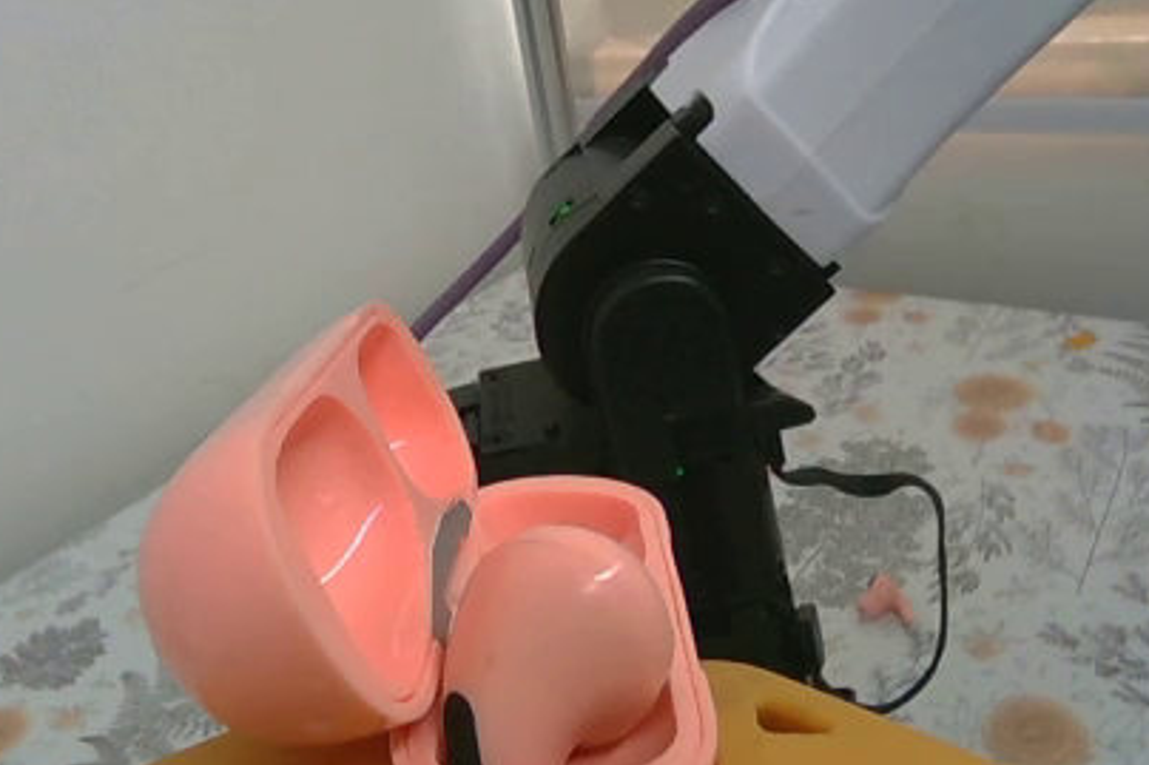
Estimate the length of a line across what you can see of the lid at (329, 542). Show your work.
Physical size: about 2.1 cm
Endpoints: (220, 427), (437, 656)
Size in pixels = sqrt((437 - 220)^2 + (656 - 427)^2) = 315 px
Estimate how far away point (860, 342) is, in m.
0.775
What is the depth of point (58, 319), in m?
0.730
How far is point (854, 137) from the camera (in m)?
0.264
